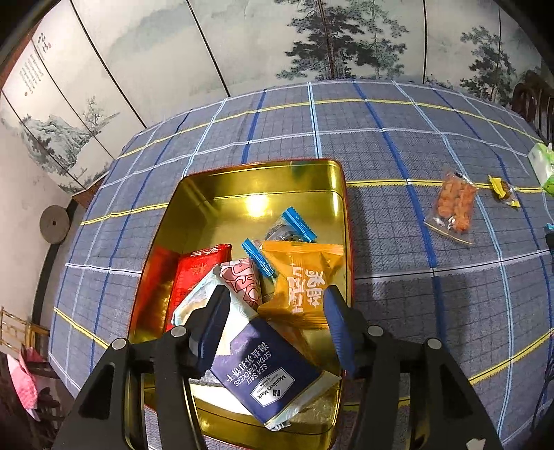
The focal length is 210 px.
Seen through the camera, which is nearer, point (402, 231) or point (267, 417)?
point (267, 417)

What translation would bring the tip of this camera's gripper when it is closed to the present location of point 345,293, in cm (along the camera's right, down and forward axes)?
(5.8, 1.4, 3.5)

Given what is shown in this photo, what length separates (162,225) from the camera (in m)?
0.20

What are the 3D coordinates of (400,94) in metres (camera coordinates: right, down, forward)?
(0.257, -0.292, 0.315)

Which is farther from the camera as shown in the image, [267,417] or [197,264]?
[197,264]

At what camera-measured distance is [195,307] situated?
143 mm

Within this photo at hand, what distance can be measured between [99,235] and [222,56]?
87.0 centimetres

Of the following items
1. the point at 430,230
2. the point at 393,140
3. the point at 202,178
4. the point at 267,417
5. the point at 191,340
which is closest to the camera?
the point at 191,340

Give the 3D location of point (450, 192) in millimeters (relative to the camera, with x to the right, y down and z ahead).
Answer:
(188, -47, 170)

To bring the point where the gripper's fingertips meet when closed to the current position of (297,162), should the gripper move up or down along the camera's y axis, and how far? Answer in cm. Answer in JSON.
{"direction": "up", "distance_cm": 10.3}

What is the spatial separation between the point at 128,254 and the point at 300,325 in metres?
0.26

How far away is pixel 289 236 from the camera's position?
0.19 m

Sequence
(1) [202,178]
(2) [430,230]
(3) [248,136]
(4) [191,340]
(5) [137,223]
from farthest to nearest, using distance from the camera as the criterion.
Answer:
1. (3) [248,136]
2. (5) [137,223]
3. (1) [202,178]
4. (2) [430,230]
5. (4) [191,340]

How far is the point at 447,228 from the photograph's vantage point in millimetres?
161

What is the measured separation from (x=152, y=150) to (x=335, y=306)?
1.658ft

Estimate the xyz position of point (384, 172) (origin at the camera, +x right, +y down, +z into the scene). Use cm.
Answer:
(12.9, -7.4, 22.3)

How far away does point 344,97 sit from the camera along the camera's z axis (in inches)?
13.17

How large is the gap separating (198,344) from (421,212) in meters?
0.23

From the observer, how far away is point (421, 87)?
1.070 ft

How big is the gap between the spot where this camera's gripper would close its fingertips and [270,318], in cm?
3.3

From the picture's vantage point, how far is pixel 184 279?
0.19m

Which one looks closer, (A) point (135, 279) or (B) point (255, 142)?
(A) point (135, 279)

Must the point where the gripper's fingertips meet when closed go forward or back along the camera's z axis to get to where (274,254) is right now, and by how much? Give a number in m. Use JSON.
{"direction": "forward", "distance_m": 0.039}

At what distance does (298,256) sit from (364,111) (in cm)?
29.6

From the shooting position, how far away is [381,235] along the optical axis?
187 mm

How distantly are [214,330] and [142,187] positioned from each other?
14.20 inches

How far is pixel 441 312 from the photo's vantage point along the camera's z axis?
0.446ft
